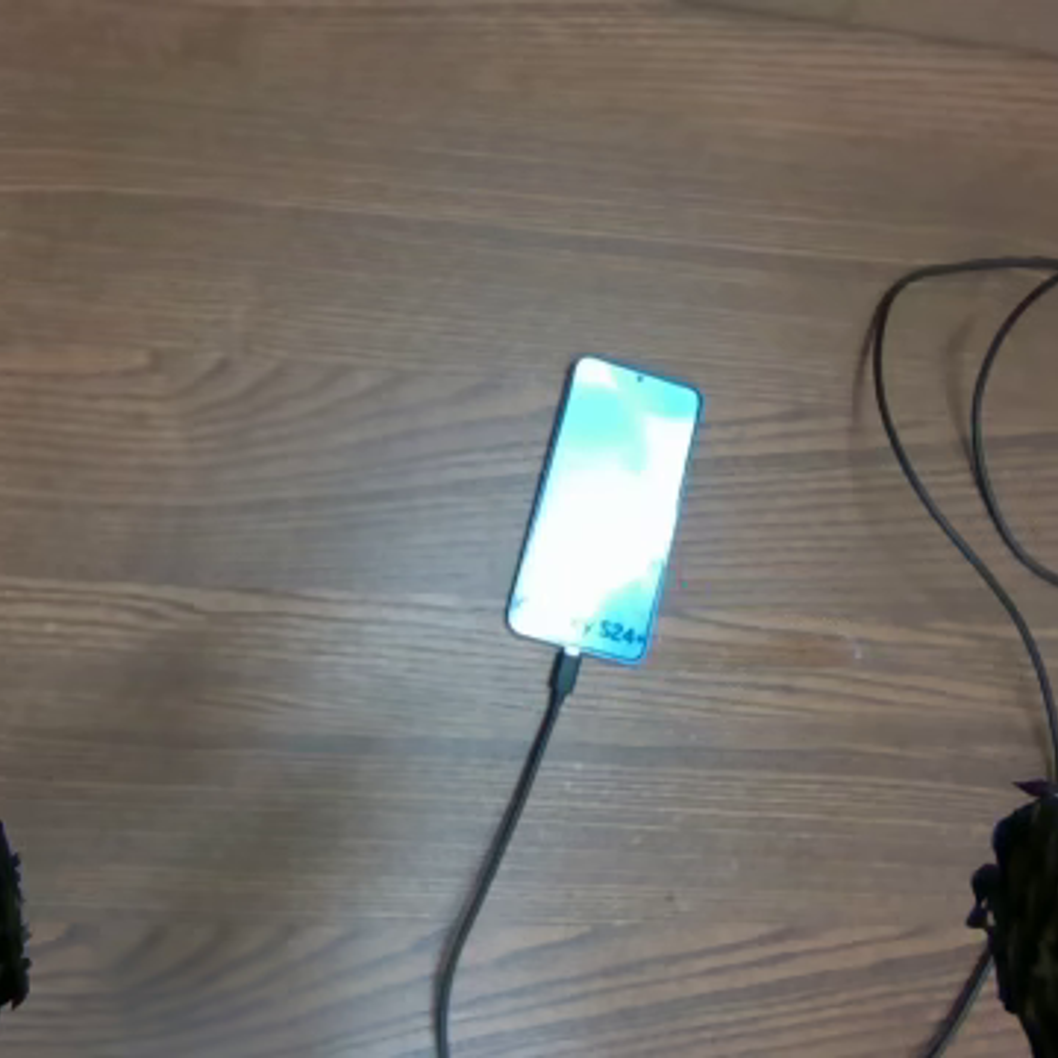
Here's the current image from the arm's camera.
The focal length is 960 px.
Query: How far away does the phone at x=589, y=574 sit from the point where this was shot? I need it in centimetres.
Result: It's roughly 50.6 centimetres from the lens.
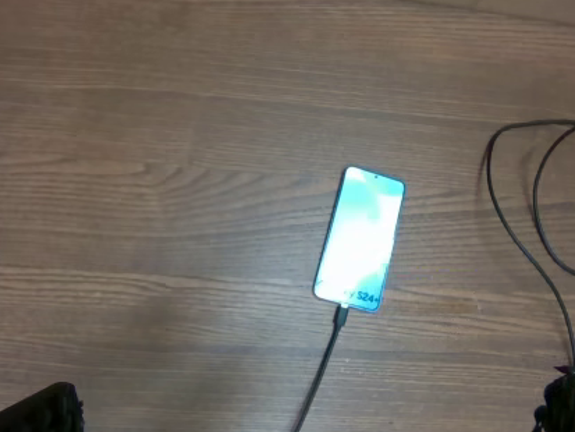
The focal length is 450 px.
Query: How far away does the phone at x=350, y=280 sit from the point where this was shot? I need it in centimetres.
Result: It's roughly 50.4 centimetres from the lens.
